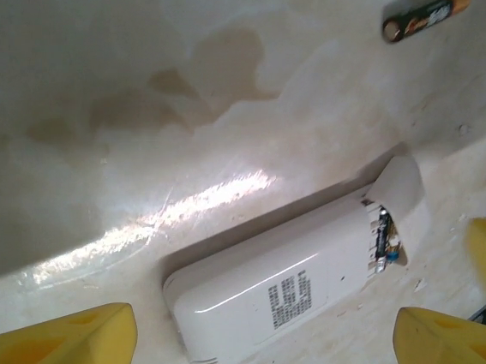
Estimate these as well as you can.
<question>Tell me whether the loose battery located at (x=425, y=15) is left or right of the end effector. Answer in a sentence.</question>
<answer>With respect to the fingers, the loose battery located at (x=425, y=15) is located on the right.</answer>
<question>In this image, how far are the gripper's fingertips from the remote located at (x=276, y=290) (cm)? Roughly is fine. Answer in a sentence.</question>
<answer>The remote located at (x=276, y=290) is located 5 centimeters from the end effector's fingertips.</answer>
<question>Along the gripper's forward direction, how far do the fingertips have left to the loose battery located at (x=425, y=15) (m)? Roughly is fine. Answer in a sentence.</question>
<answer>For the fingertips to be even with the loose battery located at (x=425, y=15), the arm must advance 0.08 meters.</answer>
